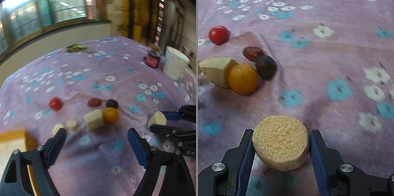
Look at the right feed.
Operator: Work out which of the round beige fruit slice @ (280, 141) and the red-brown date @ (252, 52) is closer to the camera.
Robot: The round beige fruit slice is in front.
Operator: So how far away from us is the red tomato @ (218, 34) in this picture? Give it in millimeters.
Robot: Looks like 256 millimeters.
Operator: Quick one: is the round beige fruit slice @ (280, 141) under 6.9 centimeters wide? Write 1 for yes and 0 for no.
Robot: 1
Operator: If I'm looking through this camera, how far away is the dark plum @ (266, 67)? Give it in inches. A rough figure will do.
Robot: Looks like 7 inches.
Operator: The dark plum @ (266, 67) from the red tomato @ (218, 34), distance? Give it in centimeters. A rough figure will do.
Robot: They're about 13 centimeters apart.
